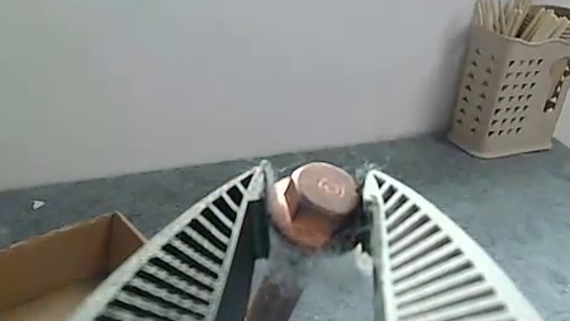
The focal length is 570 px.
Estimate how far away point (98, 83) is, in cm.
51.2
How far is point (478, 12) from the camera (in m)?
0.704
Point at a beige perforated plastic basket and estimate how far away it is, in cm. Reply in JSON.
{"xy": [514, 98], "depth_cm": 70.8}
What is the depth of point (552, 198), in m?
0.654
